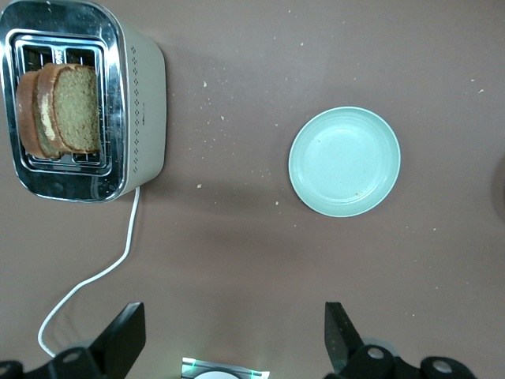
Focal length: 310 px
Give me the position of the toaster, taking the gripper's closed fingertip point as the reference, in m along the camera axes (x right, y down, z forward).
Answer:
-0.239, -0.251, 0.193
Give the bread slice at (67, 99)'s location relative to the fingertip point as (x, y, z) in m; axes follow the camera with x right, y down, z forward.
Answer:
-0.207, -0.171, 0.187
